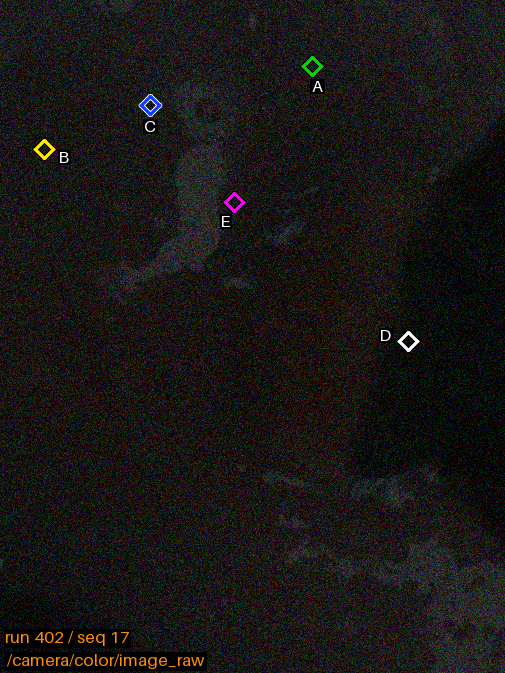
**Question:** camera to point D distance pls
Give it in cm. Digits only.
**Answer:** 6.9

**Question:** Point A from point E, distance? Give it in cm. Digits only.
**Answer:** 3.0

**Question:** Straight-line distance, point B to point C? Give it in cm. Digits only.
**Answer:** 1.8

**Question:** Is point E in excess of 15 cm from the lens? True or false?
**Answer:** false

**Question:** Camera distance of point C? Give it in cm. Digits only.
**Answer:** 7.2

